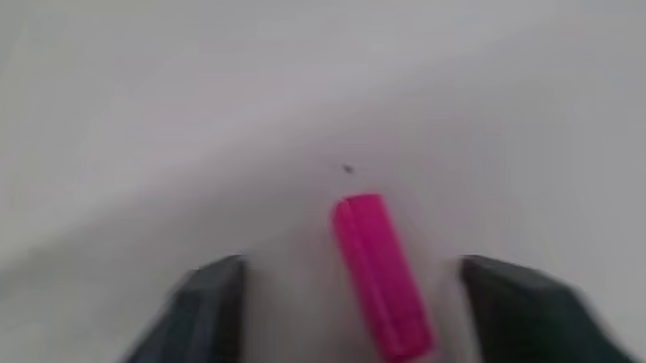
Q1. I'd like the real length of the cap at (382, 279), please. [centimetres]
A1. 3.3cm.

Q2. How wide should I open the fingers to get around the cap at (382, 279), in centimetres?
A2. 1.1cm.

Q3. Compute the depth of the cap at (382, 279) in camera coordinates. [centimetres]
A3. 9.7cm.

